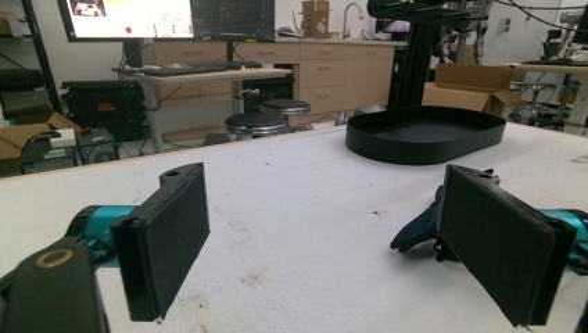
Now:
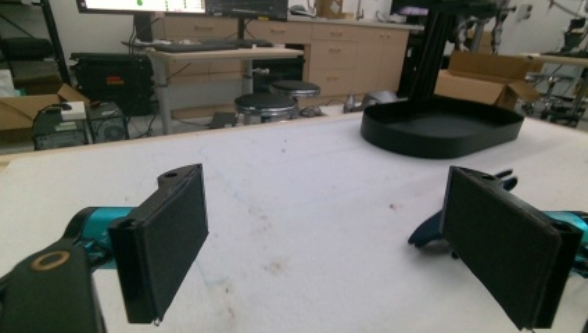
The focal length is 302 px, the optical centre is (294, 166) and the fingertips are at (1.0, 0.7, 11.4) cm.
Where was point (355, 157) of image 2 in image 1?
[340, 167]
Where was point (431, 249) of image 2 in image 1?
[415, 252]
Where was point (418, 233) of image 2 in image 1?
[401, 238]
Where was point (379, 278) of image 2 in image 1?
[361, 284]
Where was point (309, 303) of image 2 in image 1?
[287, 314]
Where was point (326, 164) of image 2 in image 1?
[310, 174]
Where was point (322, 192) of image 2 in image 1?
[305, 202]
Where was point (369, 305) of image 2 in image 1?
[350, 313]
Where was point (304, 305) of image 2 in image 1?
[281, 317]
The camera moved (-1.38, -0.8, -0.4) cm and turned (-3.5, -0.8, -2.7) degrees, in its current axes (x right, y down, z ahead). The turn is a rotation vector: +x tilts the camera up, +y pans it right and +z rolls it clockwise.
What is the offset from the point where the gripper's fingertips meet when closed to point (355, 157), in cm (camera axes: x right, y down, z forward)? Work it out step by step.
Match in image 1: (340, 167)
Lens distortion: small, but the point shifts too little to triangulate reliably
Depth by eye ≈ 36.7 cm
Right of the camera = (x - centre x) × depth / focal length = (355 - 294) × 36.7 / 302 = 7.4 cm
Down from the camera = (y - centre y) × depth / focal length = (157 - 166) × 36.7 / 302 = -1.1 cm
From the fingertips = (right, down, depth) - fingertips = (7.4, -1.1, 36.7) - (1.0, 0.7, 11.4) = (6.4, -1.8, 25.3) cm
Would the fingertips close on that exact spot? no
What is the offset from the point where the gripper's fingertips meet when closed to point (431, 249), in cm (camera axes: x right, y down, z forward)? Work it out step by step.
Match in image 1: (415, 252)
Lens distortion: small
Corrected for the turn = (415, 252) rotated by (3.5, 0.8, 2.7) degrees = (414, 238)
Parallax in x = 414 - 431 = -17 px
Pixels from centre = 414 - 294 = 120 px
Depth = (focal length × move right - pixels from centre × move ahead) / parallax = (302 × (-1.38) - 120 × (-0.4)) / (-17) = (-416.76 - (-48)) / (-17) = -368.76 / (-17) = 21.7 cm
Right of the camera ≈ 10.0 cm
Down from the camera ≈ 6.0 cm
From the fingertips = (right, down, depth) - fingertips = (10.0, 6.0, 21.7) - (1.0, 0.7, 11.4) = (9.0, 5.3, 10.3) cm
Would the fingertips close on that exact spot? no
